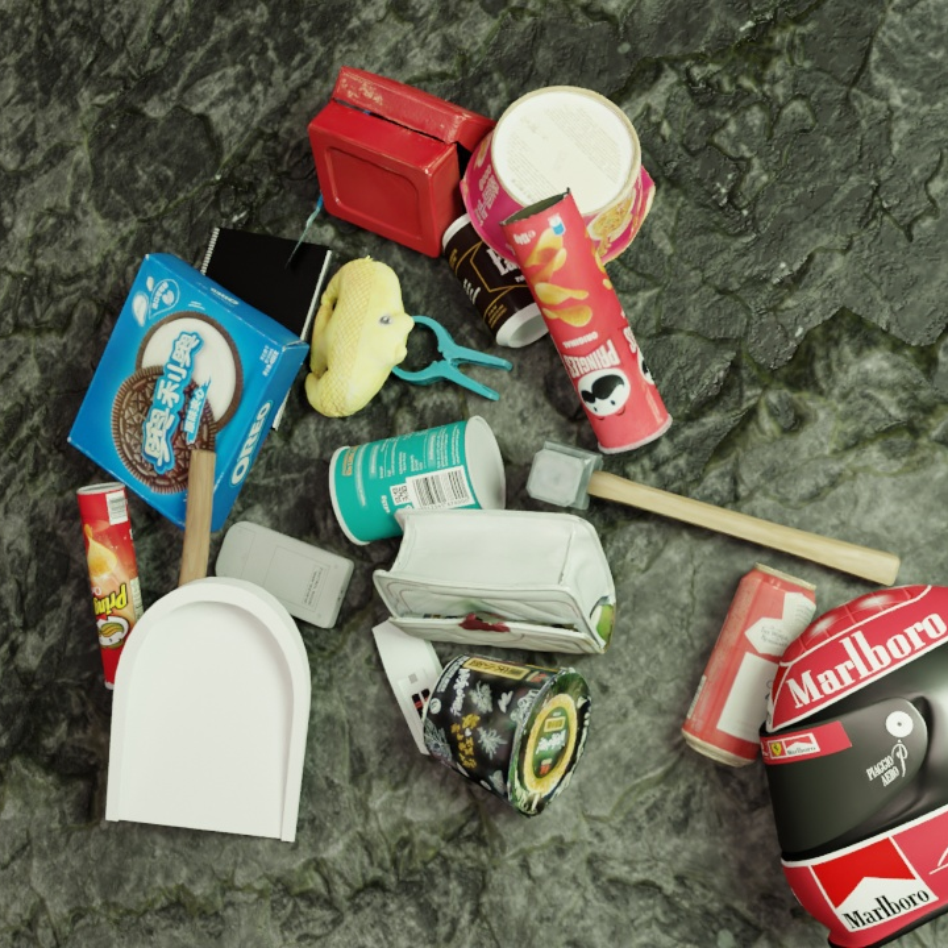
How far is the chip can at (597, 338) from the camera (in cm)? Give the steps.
Edge pixels: (534, 205), (639, 447)
Actual size parallel to the image plane: about 23.7 cm
Size in pixels = sqrt((639 - 534)^2 + (447 - 205)^2) = 264 px
Focal length: about 1210 px
Depth = focal length * actual size / size in pixels = 1210 * 23.7 / 264 = 108.6 cm
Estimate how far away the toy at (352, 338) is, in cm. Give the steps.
Edge pixels: (369, 257), (330, 417)
Actual size parallel to the image plane: about 16.9 cm
Size in pixels = sqrt((369 - 330)^2 + (417 - 257)^2) = 165 px
Depth = focal length * actual size / size in pixels = 1210 * 16.9 / 165 = 123.9 cm
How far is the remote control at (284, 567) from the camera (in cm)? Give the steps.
Edge pixels: (220, 547), (344, 595)
Actual size parallel to the image plane: about 14.0 cm
Size in pixels = sqrt((344 - 220)^2 + (595 - 547)^2) = 133 px
Depth = focal length * actual size / size in pixels = 1210 * 14.0 / 133 = 127.4 cm
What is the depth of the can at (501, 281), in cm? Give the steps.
Edge pixels: (455, 220), (532, 343)
Actual size parallel to the image plane: about 14.3 cm
Size in pixels = sqrt((532 - 455)^2 + (343 - 220)^2) = 145 px
Depth = focal length * actual size / size in pixels = 1210 * 14.3 / 145 = 119.3 cm
